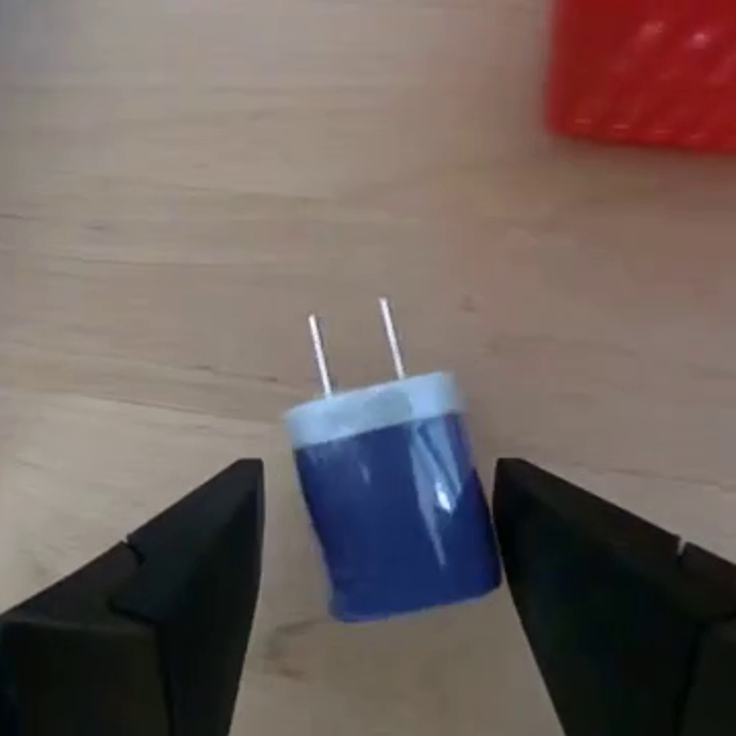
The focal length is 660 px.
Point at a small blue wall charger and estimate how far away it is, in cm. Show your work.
Position in the image: (389, 491)
Opposite edges: (299, 480), (466, 439)
Apparent span = √((466 − 299)² + (480 − 439)²) = 172 px
Actual span ≈ 2.8 cm
Depth = focal length × actual span ÷ apparent span = 660 × 2.8 ÷ 172 = 10.7 cm
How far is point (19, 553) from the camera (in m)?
0.133
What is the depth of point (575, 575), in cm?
7.8
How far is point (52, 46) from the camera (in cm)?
15.2
